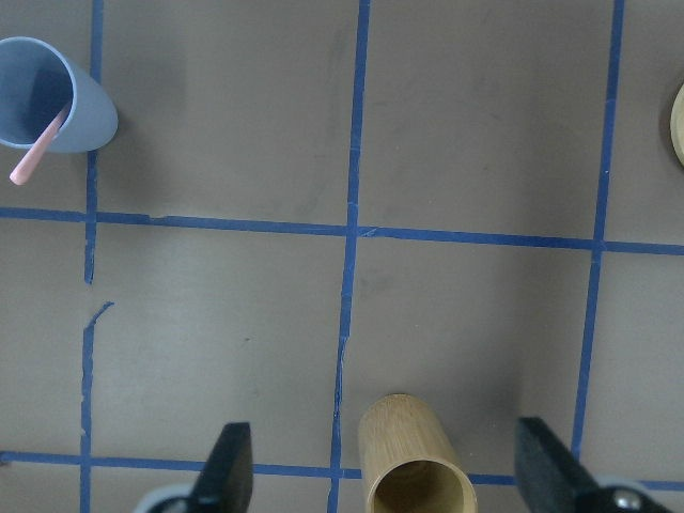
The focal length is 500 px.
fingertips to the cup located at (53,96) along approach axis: 29.1 centimeters
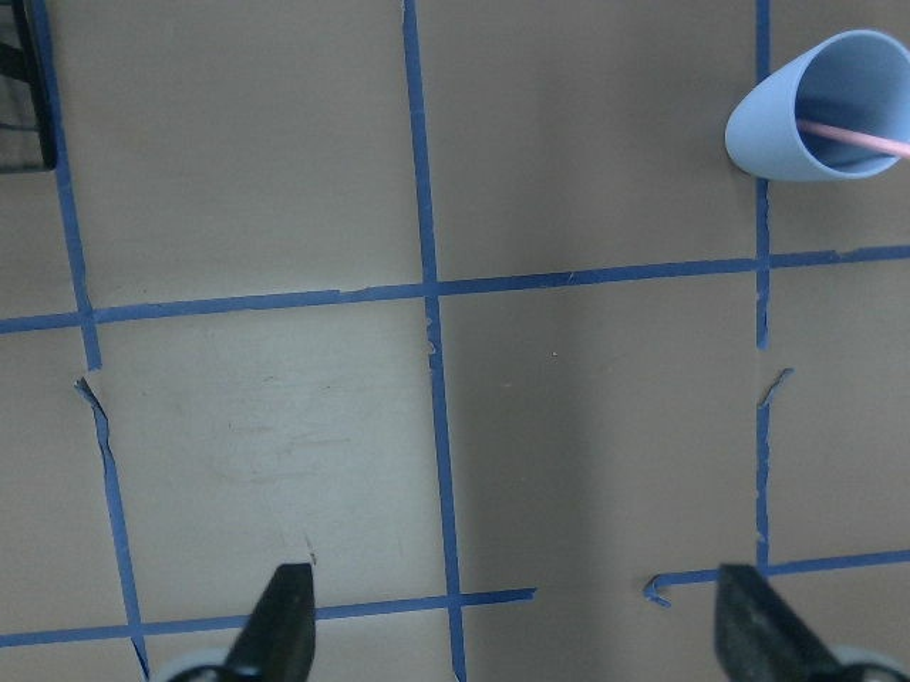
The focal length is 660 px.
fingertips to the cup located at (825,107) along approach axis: 29.4 centimeters
